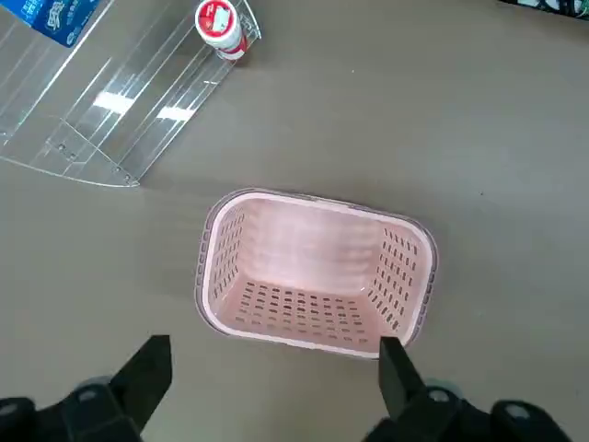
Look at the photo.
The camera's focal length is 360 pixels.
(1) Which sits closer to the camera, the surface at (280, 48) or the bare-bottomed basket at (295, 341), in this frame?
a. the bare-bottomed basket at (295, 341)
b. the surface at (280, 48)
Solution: a.
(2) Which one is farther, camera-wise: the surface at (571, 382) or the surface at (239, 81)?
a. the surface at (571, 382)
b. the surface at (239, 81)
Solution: a.
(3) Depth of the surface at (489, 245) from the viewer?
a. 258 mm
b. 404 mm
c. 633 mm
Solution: c.
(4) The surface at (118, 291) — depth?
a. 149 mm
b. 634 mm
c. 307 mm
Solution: b.
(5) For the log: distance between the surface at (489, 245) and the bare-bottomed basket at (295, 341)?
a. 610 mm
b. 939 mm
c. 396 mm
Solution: c.
